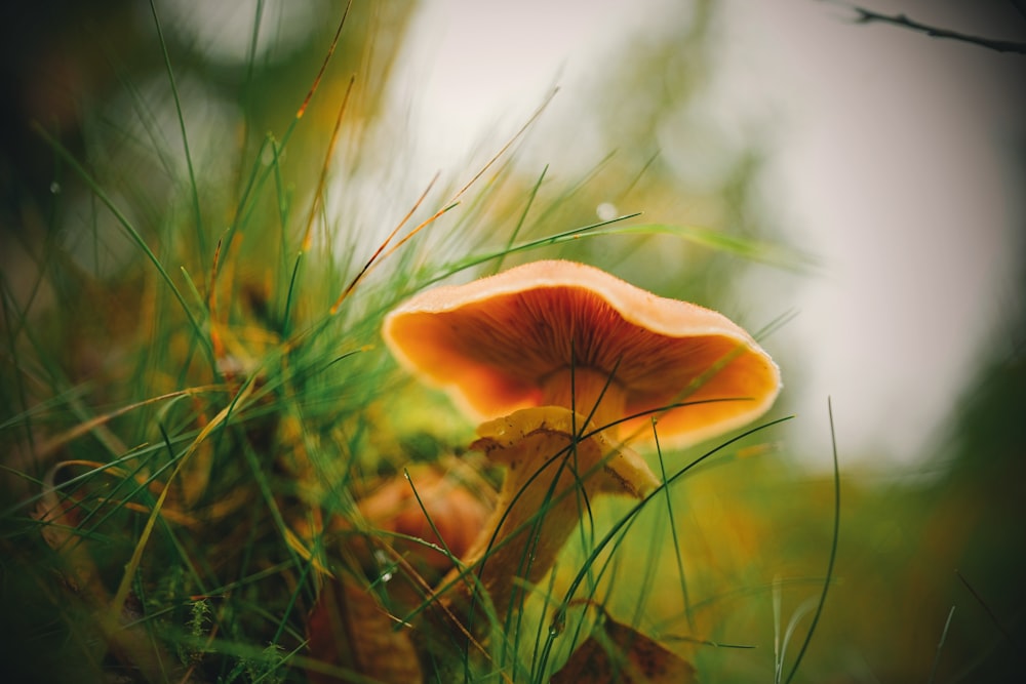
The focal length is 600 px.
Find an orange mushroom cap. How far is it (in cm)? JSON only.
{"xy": [583, 337], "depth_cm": 9.8}
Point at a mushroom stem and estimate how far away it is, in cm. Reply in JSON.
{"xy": [538, 505], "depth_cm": 9.3}
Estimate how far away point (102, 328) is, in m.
0.124
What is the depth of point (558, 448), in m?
0.094
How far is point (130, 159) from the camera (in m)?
0.122
